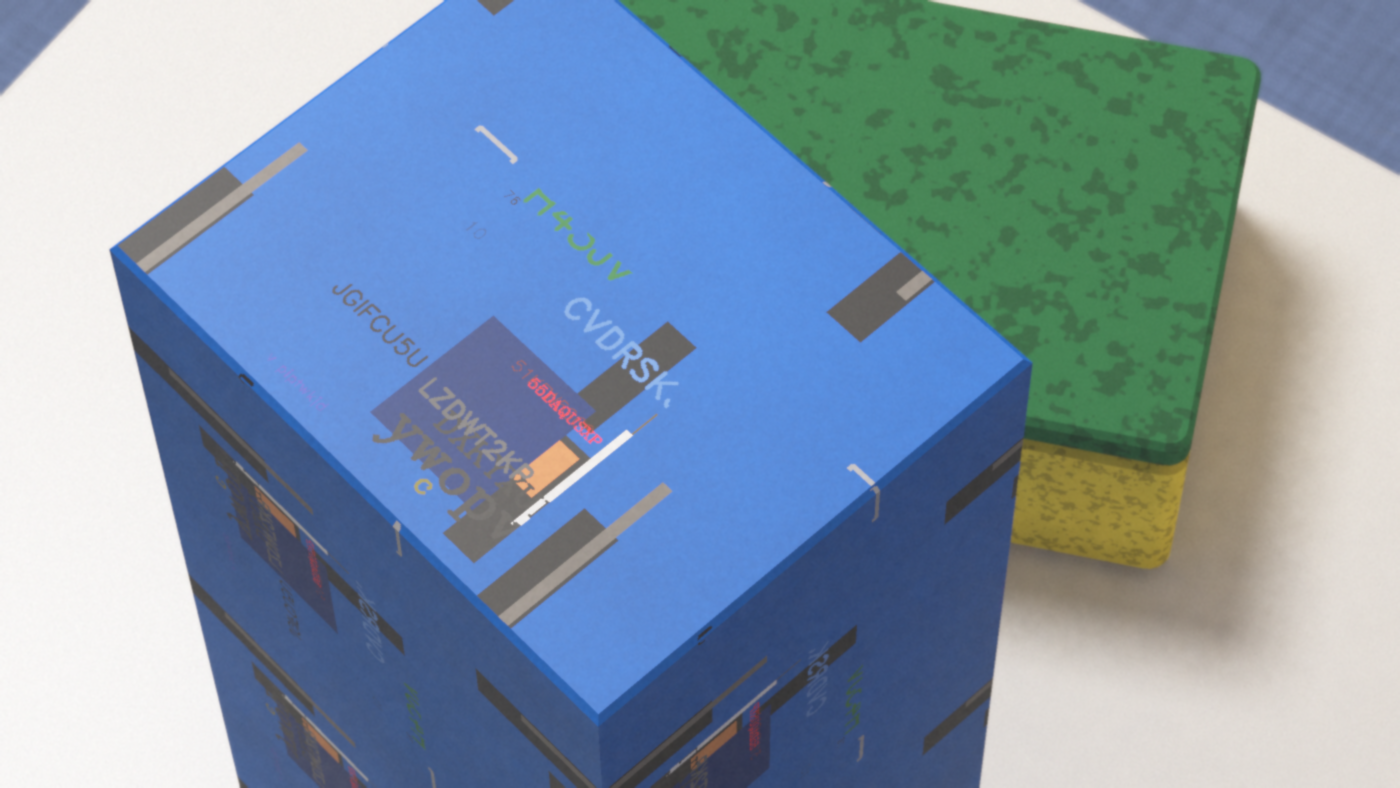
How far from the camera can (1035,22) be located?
641 mm

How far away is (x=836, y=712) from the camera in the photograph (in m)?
0.491

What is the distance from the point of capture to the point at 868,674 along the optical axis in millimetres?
491

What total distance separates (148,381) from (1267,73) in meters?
1.302

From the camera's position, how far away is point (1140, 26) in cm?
176.1

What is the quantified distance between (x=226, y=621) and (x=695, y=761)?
0.094 meters

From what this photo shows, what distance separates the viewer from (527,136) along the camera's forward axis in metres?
0.475

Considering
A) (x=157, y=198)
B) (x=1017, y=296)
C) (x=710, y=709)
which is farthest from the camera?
(x=157, y=198)

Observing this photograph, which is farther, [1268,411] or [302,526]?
[1268,411]

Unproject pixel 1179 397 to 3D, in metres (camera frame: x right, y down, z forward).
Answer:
(0.071, 0.001, 0.606)

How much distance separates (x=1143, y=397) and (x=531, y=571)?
18.2cm

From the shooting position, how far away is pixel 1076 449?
2.000 ft

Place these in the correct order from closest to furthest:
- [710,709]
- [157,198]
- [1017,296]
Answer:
[710,709] < [1017,296] < [157,198]

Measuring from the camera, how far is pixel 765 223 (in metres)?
0.468

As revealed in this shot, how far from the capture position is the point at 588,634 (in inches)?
17.39

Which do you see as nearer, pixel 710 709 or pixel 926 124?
pixel 710 709

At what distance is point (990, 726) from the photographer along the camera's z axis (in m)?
0.622

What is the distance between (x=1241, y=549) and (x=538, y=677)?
0.723 feet

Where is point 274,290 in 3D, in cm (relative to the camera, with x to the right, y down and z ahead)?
(-4.8, -1.2, 46.4)

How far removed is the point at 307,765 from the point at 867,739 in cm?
8.7

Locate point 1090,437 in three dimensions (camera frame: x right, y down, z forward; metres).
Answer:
(0.058, 0.006, 0.604)

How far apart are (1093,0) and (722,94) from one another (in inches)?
51.50

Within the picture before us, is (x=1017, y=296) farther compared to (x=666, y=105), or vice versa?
(x=1017, y=296)
